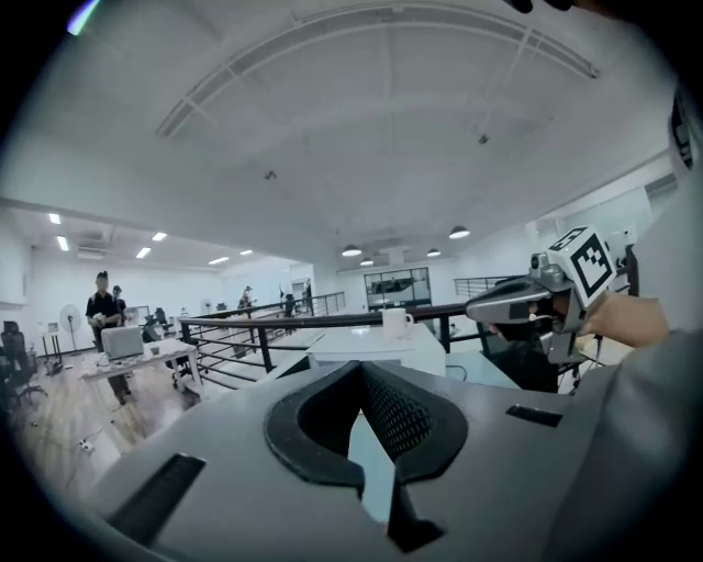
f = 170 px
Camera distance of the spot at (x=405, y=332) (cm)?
55.3
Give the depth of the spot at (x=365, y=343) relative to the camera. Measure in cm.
53.4
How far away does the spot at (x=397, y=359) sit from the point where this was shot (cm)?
43.5
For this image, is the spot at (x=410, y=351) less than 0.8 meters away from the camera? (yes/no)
yes
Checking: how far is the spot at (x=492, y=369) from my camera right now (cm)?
57.2
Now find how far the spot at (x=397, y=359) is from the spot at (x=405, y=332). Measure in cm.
13.8
